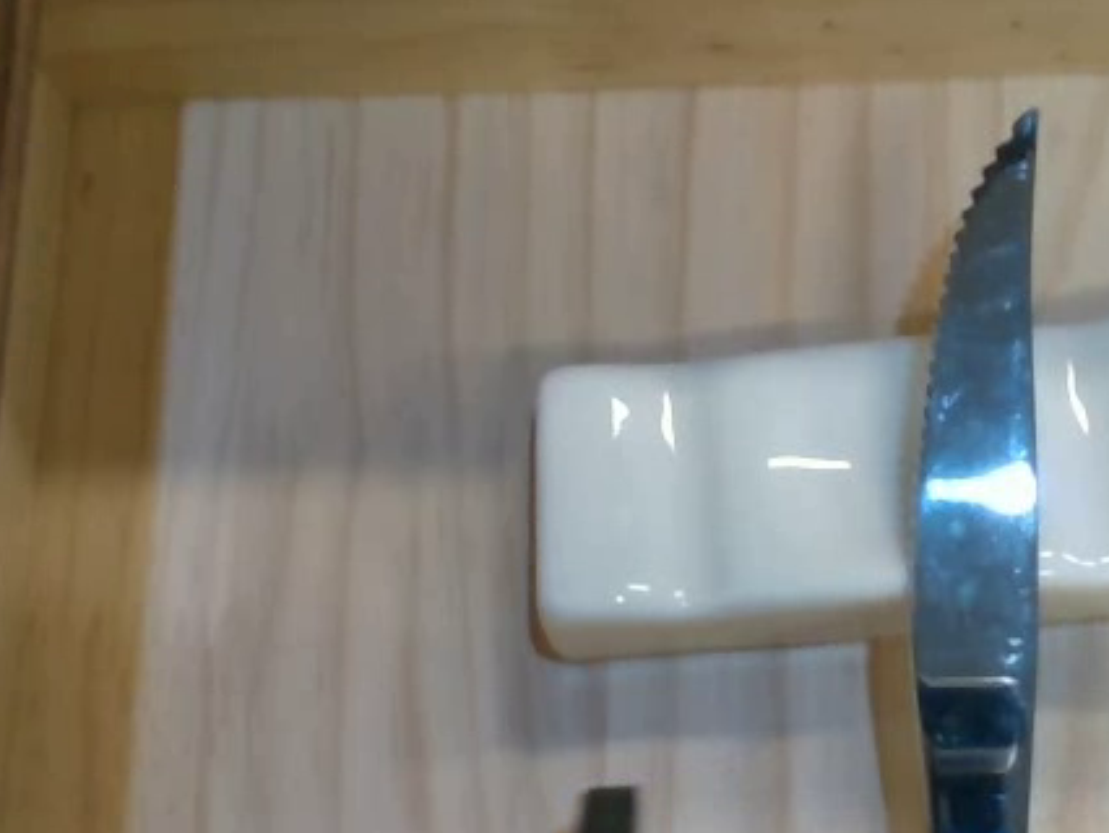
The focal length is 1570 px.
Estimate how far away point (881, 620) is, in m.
0.232
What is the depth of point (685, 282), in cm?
25.8
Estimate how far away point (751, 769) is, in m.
0.241
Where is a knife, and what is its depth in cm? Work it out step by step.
Location: (974, 532)
Endpoints: (915, 598), (1037, 598)
Span in the image = 1037 - 915 = 122 px
True span: about 1.7 cm
Depth = focal length * true span / span in the image = 1570 * 1.7 / 122 = 21.9 cm
